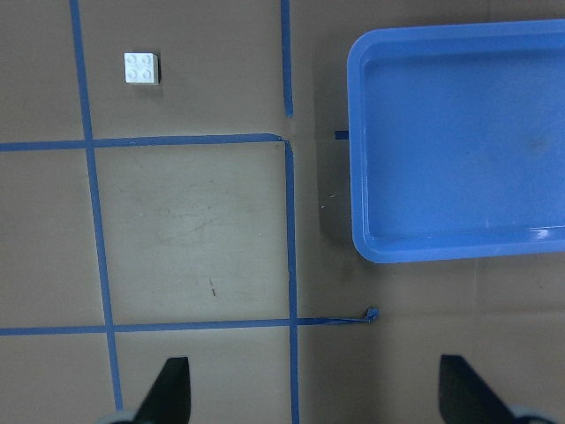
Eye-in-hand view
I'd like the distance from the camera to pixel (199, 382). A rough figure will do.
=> Around 22 inches.
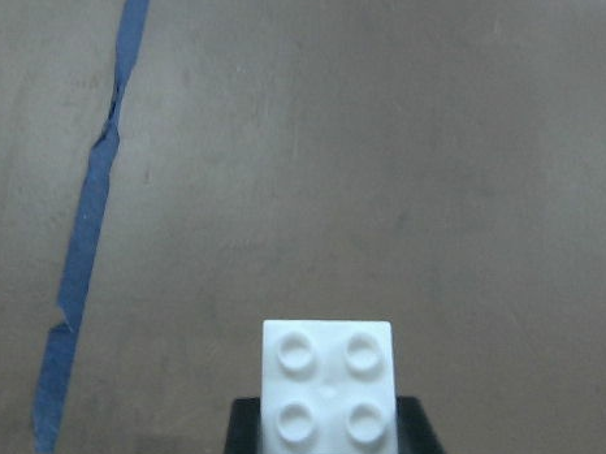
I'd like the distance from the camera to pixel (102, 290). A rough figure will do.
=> Around 8 inches.
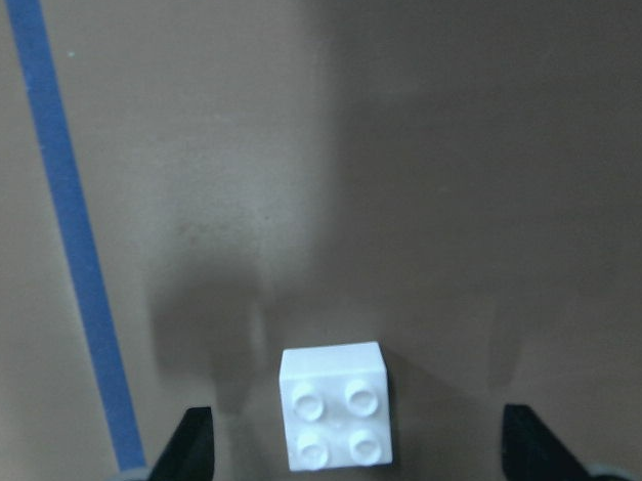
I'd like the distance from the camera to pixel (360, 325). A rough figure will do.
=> Around 6 inches.
